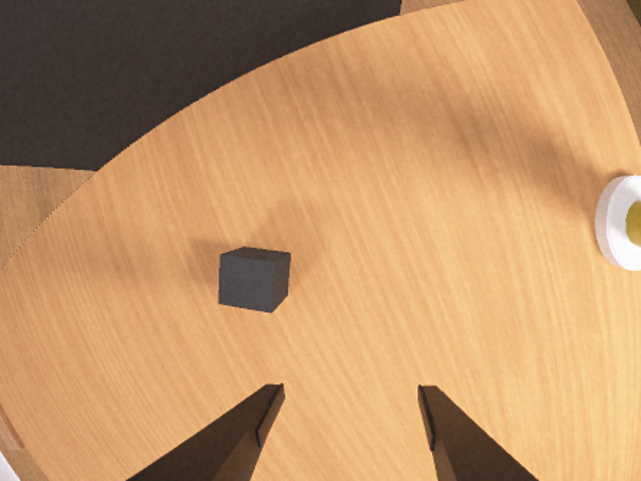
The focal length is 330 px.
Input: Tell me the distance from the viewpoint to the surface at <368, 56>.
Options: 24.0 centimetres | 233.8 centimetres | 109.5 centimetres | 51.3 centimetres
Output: 24.0 centimetres
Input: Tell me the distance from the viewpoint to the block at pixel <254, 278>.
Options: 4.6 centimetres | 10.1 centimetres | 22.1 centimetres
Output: 22.1 centimetres
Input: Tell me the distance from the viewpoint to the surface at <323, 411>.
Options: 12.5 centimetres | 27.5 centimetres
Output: 27.5 centimetres
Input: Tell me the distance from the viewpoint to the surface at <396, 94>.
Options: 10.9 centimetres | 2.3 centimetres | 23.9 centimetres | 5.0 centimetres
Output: 23.9 centimetres
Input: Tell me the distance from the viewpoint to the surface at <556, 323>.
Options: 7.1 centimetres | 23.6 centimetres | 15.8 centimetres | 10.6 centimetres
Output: 23.6 centimetres
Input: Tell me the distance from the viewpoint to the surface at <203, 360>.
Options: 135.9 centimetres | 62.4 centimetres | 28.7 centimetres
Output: 28.7 centimetres
